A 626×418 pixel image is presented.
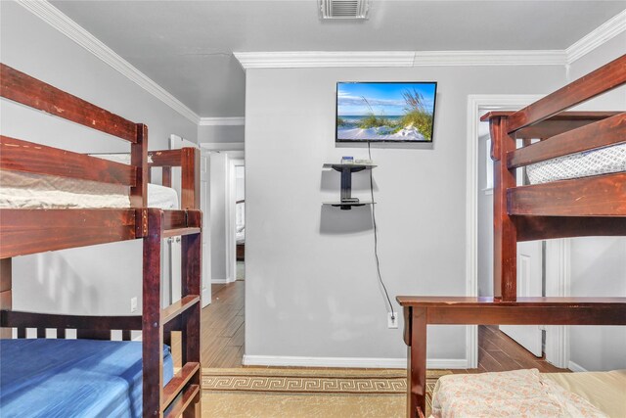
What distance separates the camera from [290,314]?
98.0 inches

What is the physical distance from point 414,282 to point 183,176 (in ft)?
6.05

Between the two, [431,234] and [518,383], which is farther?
[431,234]

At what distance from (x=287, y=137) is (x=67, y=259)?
5.58ft

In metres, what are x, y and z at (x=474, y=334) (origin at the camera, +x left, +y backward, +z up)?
(-1.25, -2.47, -0.97)

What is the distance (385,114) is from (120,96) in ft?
7.08

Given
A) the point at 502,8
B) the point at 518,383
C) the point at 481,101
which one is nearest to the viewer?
the point at 518,383

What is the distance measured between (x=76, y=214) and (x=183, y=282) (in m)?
0.76

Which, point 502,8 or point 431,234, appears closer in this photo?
point 502,8

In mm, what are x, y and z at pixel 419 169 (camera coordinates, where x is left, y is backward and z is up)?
(-827, -2484, 305)

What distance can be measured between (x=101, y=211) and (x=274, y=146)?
1690mm

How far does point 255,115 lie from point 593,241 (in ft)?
8.47

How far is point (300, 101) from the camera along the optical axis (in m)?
2.50

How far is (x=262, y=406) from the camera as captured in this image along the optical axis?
1.97 metres

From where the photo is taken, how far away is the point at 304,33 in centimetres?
218

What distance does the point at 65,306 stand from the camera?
2045mm

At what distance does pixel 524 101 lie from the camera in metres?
2.45

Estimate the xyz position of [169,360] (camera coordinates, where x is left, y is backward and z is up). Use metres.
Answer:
(0.61, -1.35, -0.64)

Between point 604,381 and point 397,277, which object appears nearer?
point 604,381

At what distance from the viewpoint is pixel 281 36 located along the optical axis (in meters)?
2.22

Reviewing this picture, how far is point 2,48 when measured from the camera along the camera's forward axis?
163 centimetres

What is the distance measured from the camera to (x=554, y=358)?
2473mm

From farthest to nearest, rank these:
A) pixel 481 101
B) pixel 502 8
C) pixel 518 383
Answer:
pixel 481 101
pixel 502 8
pixel 518 383
